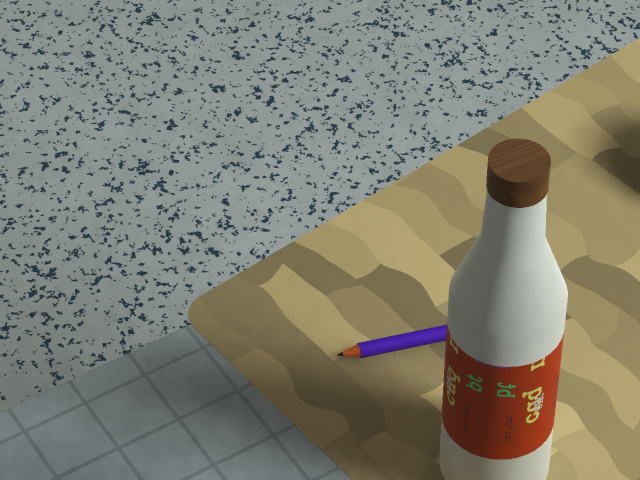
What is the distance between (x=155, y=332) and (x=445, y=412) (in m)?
1.178

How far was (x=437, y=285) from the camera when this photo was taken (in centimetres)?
136.9

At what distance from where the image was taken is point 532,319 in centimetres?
115.6

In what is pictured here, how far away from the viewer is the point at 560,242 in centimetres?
139.3

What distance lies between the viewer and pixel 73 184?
253.8 centimetres

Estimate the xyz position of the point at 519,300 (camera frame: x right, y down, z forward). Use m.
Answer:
(0.098, 0.030, 1.149)

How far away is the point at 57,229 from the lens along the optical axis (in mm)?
2491

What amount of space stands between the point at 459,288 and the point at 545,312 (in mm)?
45

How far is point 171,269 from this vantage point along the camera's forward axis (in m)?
2.450

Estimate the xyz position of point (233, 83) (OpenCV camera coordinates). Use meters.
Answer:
(-0.098, -0.178, 2.649)

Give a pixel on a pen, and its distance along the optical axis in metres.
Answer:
(397, 342), 1.328 metres

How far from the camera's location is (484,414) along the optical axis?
120.5cm

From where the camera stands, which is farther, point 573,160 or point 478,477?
point 573,160

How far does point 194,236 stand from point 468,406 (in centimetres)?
129.6

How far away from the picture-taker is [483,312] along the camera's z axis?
3.793ft

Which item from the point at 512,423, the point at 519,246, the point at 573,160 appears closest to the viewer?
the point at 519,246

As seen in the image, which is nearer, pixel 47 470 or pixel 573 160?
pixel 47 470

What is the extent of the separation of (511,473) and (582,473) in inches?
2.12
